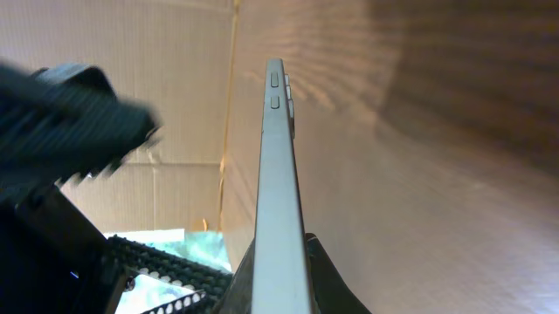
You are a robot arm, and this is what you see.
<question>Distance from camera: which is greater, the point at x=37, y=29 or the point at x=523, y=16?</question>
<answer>point at x=37, y=29</answer>
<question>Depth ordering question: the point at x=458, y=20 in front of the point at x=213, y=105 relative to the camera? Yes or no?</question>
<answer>yes</answer>
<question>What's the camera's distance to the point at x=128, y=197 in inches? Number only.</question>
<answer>28.1</answer>
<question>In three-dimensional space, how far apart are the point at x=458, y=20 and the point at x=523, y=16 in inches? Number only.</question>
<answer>1.2</answer>
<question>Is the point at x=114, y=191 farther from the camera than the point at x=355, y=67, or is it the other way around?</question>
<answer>point at x=114, y=191</answer>
